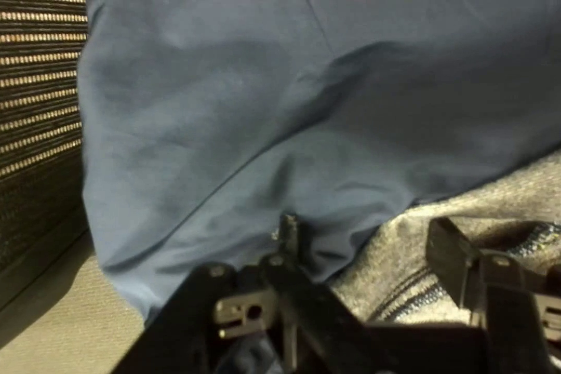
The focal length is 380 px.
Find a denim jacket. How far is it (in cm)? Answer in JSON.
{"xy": [204, 114], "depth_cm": 15.2}
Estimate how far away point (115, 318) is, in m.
1.141
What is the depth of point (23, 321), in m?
0.184
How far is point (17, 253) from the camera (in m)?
0.183
